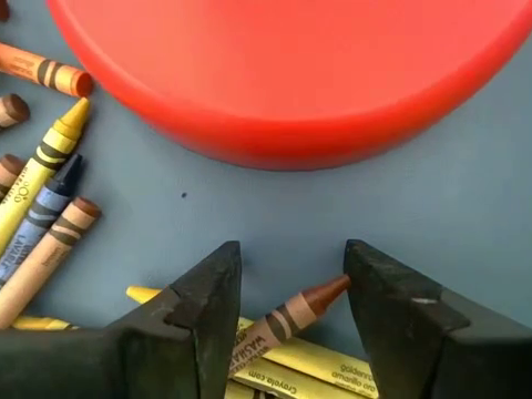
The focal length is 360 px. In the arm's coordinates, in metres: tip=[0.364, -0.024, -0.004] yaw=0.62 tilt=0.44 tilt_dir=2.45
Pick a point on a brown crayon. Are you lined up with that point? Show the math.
Brown crayon: at (303, 309)
Where the gripper would land: (298, 260)
Error right in the image ≈ 0.002 m
Error up in the image ≈ -0.013 m
Image right, in the arm's axes = (cos(yaw), sin(yaw)) = (cos(0.62), sin(0.62)) = (0.814, 0.581)
Image up, in the arm's axes = (-sin(yaw), cos(yaw)) = (-0.581, 0.814)
Move = error right × image right + error up × image up = 0.002 × (0.814, 0.581) + (-0.013) × (-0.581, 0.814) = (0.009, -0.009) m
New position = tip + move = (0.364, -0.024) + (0.009, -0.009) = (0.373, -0.033) m
Distance to move = √(0.009² + (-0.009)²) = 0.013 m
Lined up (within 0.02 m)? 0.013 < 0.02, so yes
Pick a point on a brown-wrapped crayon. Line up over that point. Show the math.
Brown-wrapped crayon: at (2, 310)
Where the gripper would land: (298, 260)
Error right in the image ≈ -0.086 m
Error up in the image ≈ -0.014 m
Image right, in the arm's axes = (cos(yaw), sin(yaw)) = (cos(0.62), sin(0.62)) = (0.814, 0.581)
Image up, in the arm's axes = (-sin(yaw), cos(yaw)) = (-0.581, 0.814)
Move = error right × image right + error up × image up = -0.086 × (0.814, 0.581) + (-0.014) × (-0.581, 0.814) = (-0.062, -0.061) m
New position = tip + move = (0.364, -0.024) + (-0.062, -0.061) = (0.302, -0.085) m
Distance to move = √((-0.062)² + (-0.061)²) = 0.087 m
Lined up already (within 0.02 m)? 0.087 ≥ 0.02, so no
